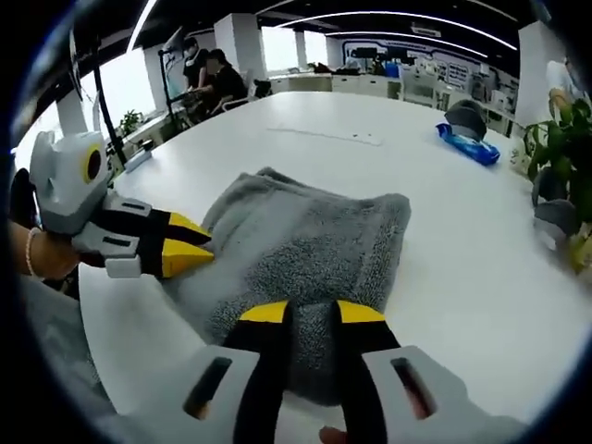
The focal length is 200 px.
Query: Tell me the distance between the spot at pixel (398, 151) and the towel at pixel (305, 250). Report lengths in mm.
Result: 283 millimeters.
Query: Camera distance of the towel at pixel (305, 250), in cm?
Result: 14.2 centimeters.
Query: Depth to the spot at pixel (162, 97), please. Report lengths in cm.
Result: 299.1 centimeters.
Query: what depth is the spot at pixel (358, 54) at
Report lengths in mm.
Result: 3988 millimeters.
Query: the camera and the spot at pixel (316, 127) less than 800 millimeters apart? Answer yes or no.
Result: Yes.
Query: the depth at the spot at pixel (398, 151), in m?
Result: 0.317 meters.
